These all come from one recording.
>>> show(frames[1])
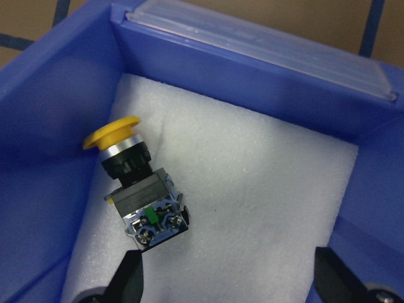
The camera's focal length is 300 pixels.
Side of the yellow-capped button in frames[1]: left.
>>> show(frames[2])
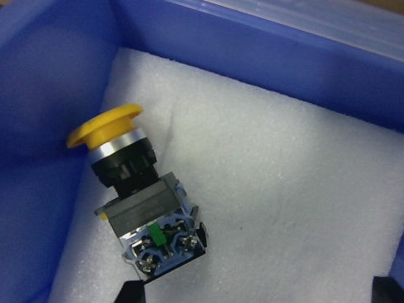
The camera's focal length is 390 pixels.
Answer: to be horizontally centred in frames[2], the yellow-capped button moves right.
